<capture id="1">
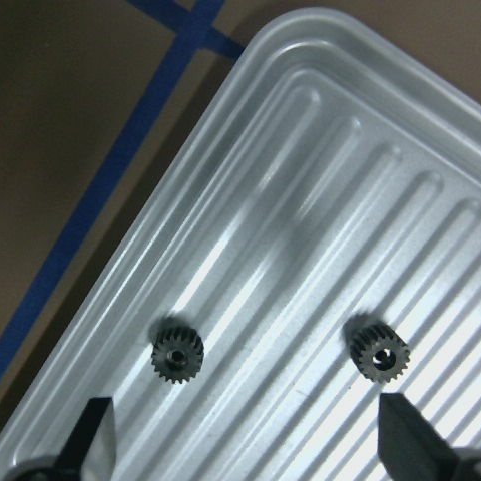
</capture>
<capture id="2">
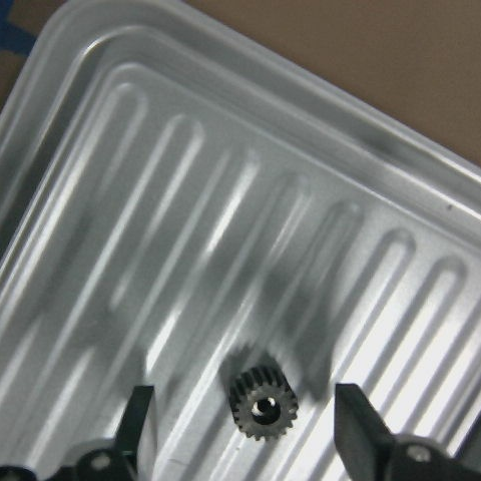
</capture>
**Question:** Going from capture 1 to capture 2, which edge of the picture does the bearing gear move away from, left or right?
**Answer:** left

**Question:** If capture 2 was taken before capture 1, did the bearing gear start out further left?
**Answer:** no

